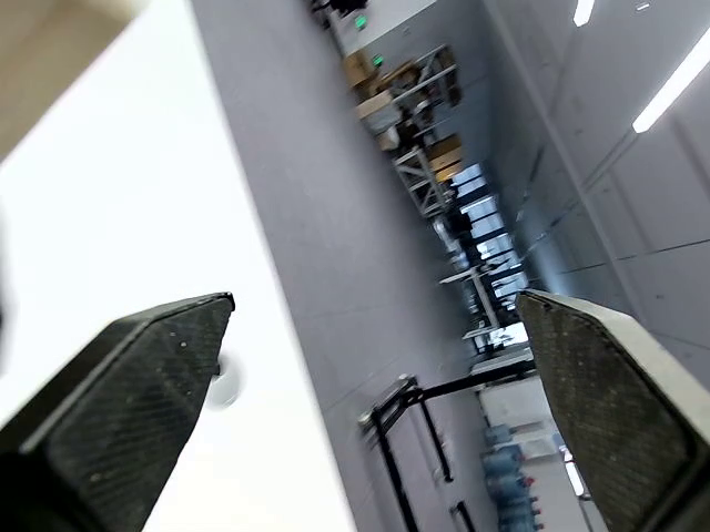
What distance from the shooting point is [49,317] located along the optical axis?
21.6 cm

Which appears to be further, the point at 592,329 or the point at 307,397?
the point at 307,397

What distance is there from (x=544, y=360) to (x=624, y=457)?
0.029 m

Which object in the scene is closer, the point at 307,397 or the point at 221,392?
the point at 221,392

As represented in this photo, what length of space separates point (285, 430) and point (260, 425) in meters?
0.039

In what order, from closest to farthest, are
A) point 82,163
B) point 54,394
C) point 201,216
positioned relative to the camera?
point 54,394, point 82,163, point 201,216

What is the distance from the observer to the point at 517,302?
3.99 inches

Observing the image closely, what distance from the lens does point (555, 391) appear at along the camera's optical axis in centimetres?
8.0

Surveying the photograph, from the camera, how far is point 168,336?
0.069m

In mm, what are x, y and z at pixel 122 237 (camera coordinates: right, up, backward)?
(-203, 39, -284)

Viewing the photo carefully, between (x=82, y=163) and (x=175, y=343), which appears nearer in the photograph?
(x=175, y=343)

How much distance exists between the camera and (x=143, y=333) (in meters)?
0.063

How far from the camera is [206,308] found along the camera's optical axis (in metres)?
0.084

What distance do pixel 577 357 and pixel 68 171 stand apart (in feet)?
1.156

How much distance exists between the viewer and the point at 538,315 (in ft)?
0.286

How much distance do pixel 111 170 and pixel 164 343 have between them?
1.027ft

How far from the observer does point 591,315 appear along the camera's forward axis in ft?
0.223

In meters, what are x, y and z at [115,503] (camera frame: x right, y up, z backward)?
(-0.041, -0.036, -0.055)

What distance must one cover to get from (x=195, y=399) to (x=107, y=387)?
27 millimetres

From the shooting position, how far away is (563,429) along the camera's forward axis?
0.077 metres

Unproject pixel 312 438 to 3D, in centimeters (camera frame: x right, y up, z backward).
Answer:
(-6.4, -18.8, -41.1)

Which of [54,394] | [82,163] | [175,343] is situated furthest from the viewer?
[82,163]
